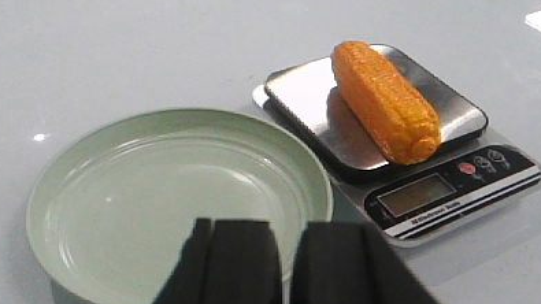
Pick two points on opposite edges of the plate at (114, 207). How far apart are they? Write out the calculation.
True span ≈ 19.5 cm
Edges: (29, 240), (323, 170)
Apparent span = √((323 − 29)² + (240 − 170)²) = 302 px
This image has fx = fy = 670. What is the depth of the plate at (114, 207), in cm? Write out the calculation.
Distance = focal length × true span / apparent span = 670 × 19.5 / 302 = 43.3 cm
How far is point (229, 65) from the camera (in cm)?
63.7
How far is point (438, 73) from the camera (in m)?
0.64
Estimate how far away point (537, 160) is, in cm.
53.8
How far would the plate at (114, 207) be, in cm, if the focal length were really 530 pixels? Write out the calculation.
Distance = focal length × true span / apparent span = 530 × 19.5 / 302 = 34.2 cm
